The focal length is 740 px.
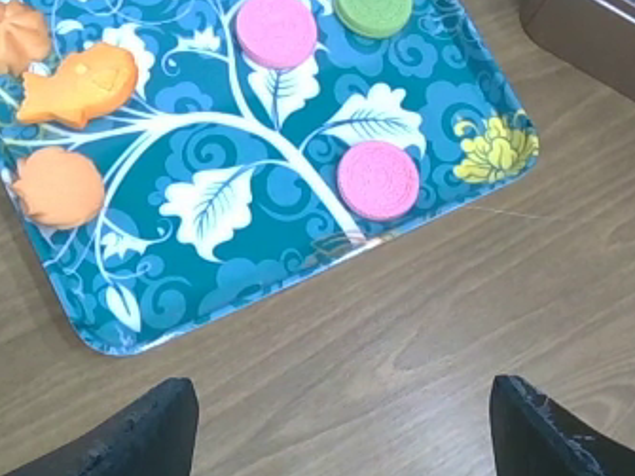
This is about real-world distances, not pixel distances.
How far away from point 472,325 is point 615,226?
0.110 meters

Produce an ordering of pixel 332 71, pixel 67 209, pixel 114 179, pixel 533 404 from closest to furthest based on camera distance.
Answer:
1. pixel 533 404
2. pixel 67 209
3. pixel 114 179
4. pixel 332 71

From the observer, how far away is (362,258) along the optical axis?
38.5 cm

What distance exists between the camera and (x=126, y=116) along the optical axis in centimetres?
38.4

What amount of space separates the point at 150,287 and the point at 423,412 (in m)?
0.147

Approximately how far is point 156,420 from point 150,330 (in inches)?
9.33

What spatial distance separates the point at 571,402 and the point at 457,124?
16.5 cm

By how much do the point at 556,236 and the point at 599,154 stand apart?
0.206ft

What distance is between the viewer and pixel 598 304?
40.2 centimetres

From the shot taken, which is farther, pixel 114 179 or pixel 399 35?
pixel 399 35

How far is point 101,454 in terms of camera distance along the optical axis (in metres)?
0.100

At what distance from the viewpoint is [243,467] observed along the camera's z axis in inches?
13.32

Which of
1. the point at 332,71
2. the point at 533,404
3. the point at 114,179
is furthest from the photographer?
the point at 332,71

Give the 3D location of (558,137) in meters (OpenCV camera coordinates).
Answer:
(0.141, -0.058, 0.434)

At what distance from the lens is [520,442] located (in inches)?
4.82

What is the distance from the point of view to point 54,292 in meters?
0.350

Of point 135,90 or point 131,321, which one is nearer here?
point 131,321

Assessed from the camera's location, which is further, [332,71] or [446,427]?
[332,71]

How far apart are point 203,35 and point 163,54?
24mm

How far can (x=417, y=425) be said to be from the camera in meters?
0.360

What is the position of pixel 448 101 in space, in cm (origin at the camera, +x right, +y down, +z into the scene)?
(7.4, -7.6, 42.3)

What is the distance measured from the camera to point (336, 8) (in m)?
0.427

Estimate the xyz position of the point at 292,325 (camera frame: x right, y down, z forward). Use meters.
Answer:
(-0.012, 0.044, 0.366)
